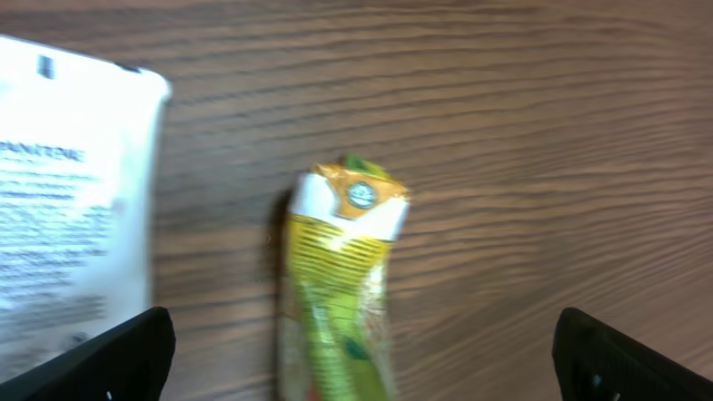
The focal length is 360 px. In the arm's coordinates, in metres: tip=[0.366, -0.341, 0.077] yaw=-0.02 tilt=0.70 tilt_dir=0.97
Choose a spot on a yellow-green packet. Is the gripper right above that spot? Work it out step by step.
Yellow-green packet: at (350, 202)
Spot straight below the gripper: (305, 304)
Error right in the image ≈ 0.012 m
Error up in the image ≈ 0.037 m
Image right, in the arm's axes = (cos(yaw), sin(yaw)) = (cos(-0.02), sin(-0.02)) = (1.000, -0.020)
Image up, in the arm's axes = (-sin(yaw), cos(yaw)) = (0.020, 1.000)
Move = error right × image right + error up × image up = 0.012 × (1.000, -0.020) + 0.037 × (0.020, 1.000) = (0.013, 0.037) m
New position = tip + move = (0.366, -0.341) + (0.013, 0.037) = (0.379, -0.304) m
Distance to move = √(0.013² + 0.037²) = 0.039 m
Lined up (within 0.02 m)? 0.039 ≥ 0.02, so no
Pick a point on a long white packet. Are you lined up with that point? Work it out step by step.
Long white packet: at (80, 101)
Spot straight below the gripper: (305, 304)
Error right in the image ≈ -0.078 m
Error up in the image ≈ 0.071 m
Image right, in the arm's axes = (cos(yaw), sin(yaw)) = (cos(-0.02), sin(-0.02)) = (1.000, -0.020)
Image up, in the arm's axes = (-sin(yaw), cos(yaw)) = (0.020, 1.000)
Move = error right × image right + error up × image up = -0.078 × (1.000, -0.020) + 0.071 × (0.020, 1.000) = (-0.077, 0.073) m
New position = tip + move = (0.366, -0.341) + (-0.077, 0.073) = (0.289, -0.268) m
Distance to move = √((-0.077)² + 0.073²) = 0.106 m
Lined up (within 0.02 m)? 0.106 ≥ 0.02, so no
